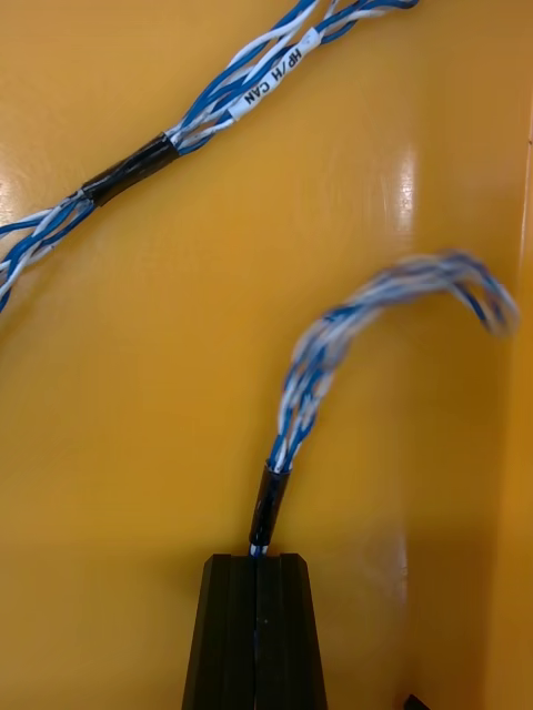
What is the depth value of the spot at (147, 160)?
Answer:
About 82 mm from the camera.
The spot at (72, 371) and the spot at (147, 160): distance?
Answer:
I'd say 45 mm.
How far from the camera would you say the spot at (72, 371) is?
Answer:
Somewhere near 92 mm.
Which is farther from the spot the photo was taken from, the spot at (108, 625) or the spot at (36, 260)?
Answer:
the spot at (108, 625)
